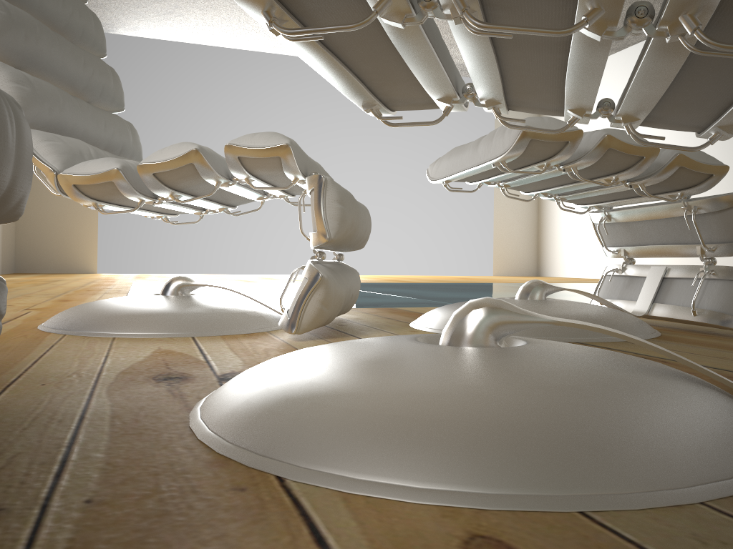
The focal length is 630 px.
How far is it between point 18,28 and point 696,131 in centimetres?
124

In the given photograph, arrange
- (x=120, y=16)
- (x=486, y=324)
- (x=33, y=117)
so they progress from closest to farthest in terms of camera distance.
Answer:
(x=486, y=324)
(x=33, y=117)
(x=120, y=16)

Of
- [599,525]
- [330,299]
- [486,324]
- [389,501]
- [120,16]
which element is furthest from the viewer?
[120,16]

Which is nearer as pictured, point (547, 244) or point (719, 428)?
point (719, 428)

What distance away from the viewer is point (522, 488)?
38cm

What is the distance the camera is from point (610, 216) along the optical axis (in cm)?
165

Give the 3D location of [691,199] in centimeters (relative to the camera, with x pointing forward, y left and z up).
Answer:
(139, -71, 12)

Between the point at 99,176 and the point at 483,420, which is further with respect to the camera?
the point at 99,176

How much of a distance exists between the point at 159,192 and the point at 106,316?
260 mm

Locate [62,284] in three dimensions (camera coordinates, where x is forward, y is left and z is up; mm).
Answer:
(3511, 1681, -163)

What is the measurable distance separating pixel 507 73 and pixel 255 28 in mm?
6110

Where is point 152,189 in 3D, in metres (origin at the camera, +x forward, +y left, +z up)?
(1.21, 0.41, 0.13)

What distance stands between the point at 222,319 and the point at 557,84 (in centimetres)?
82

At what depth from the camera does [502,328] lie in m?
0.61

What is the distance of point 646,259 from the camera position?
6.38 metres

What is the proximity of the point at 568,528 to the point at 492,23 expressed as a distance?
1.12 feet

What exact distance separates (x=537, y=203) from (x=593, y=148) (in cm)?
717

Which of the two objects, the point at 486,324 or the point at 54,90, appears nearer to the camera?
the point at 486,324

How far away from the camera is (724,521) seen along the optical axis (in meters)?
0.36

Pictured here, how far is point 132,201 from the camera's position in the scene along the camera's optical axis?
132 cm

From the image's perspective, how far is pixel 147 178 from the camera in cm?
118

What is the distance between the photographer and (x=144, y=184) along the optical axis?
1.26 m

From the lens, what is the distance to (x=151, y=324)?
1.20 meters
